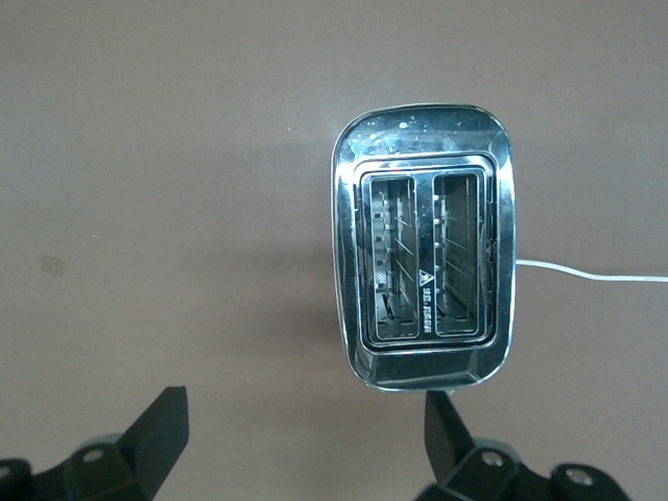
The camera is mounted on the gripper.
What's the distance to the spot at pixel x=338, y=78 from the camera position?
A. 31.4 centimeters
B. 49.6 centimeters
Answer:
B
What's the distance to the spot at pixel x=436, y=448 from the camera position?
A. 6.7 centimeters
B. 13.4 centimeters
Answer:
B
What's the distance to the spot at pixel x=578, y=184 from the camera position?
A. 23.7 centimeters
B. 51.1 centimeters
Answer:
B
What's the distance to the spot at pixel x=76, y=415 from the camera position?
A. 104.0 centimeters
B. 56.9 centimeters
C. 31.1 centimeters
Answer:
B
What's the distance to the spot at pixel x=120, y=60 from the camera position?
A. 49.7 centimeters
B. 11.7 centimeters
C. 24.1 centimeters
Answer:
A
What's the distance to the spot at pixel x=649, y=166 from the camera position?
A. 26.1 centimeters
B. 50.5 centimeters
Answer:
B
